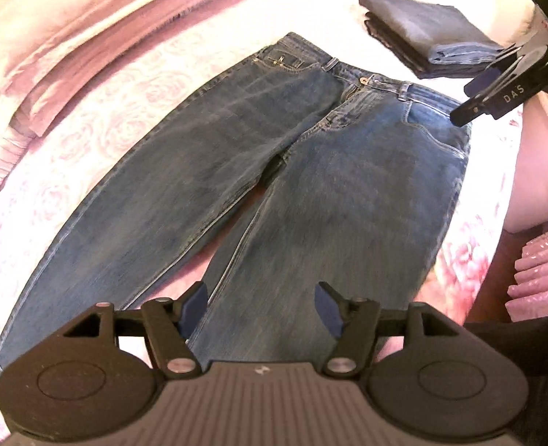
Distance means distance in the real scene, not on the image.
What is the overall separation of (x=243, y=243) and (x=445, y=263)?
0.862ft

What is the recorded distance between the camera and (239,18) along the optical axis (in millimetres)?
533

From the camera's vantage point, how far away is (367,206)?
0.332 meters

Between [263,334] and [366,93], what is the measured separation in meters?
0.382

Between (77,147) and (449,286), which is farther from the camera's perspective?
(77,147)

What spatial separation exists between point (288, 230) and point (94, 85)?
55.5cm

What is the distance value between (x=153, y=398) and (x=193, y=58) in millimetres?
596

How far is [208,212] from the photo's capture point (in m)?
0.339

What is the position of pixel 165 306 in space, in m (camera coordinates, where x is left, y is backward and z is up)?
(0.040, -0.093, -0.031)

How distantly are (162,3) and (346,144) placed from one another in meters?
0.509

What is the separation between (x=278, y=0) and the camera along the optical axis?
22.33 inches

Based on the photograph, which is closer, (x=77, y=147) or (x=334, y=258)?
(x=334, y=258)

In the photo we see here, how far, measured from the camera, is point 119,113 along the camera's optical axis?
43.8 cm

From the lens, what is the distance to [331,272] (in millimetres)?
310

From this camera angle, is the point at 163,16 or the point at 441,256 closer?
the point at 441,256

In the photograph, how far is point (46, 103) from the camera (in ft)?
1.209

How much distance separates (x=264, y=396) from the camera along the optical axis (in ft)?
0.165

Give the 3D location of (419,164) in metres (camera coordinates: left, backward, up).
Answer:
(-0.205, -0.337, 0.082)

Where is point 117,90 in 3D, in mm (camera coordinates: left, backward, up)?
(331, -461, 284)

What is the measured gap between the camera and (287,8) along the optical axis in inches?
21.54

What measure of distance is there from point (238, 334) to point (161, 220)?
0.179 m
